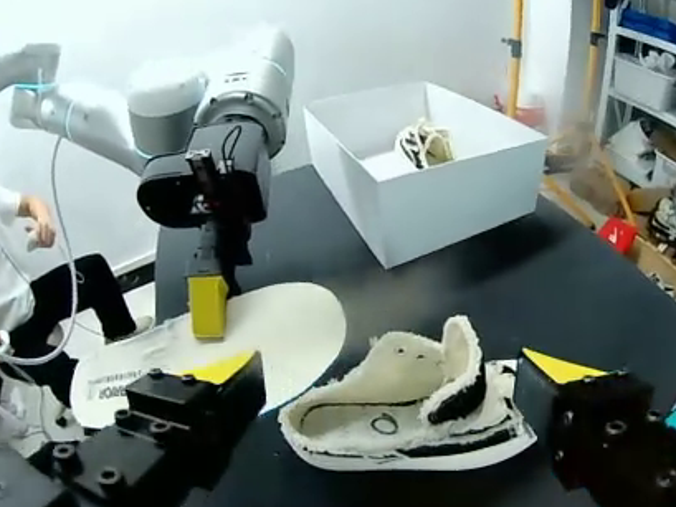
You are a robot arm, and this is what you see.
Looking at this photo, what's the depth of pixel 668,215? -> 110.6cm
Depth check: is pixel 633,253 in front of pixel 600,137 from the camera's point of view? -> yes
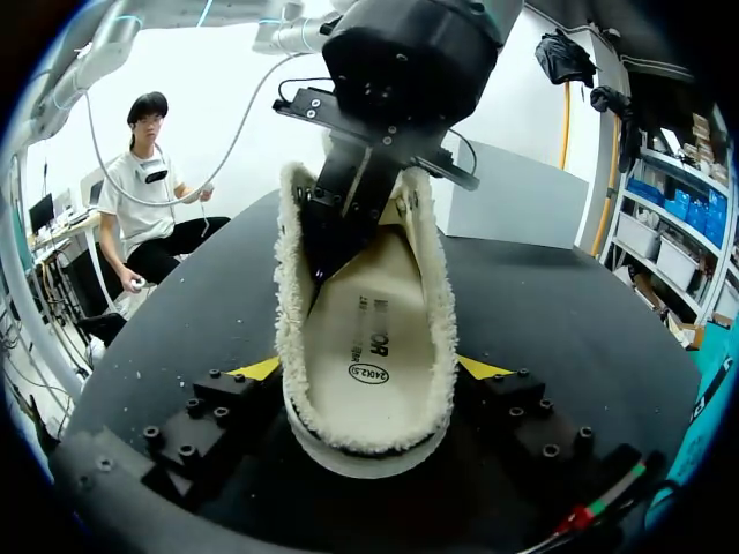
Looking at this photo, what's the depth of pixel 547,196? -> 30.2cm
Depth check: is pixel 457,289 in front of pixel 420,391 from the camera's point of view? -> no
